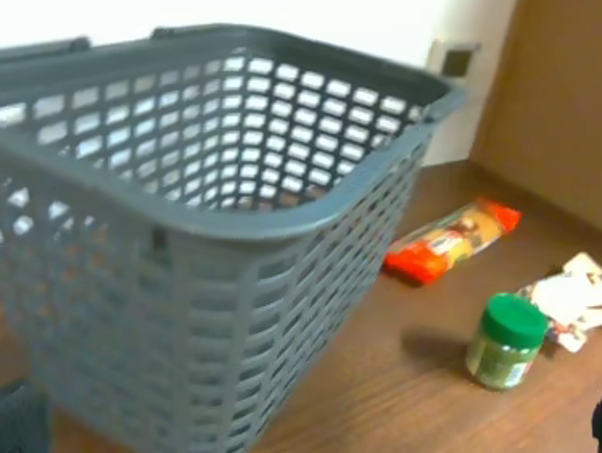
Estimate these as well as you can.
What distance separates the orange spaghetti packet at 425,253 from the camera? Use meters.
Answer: 0.72 m
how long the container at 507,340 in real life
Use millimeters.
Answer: 101 mm
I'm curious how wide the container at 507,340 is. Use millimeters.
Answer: 61 mm
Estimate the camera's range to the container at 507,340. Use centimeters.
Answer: 53 cm
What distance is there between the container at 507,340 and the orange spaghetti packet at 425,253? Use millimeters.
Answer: 211 mm
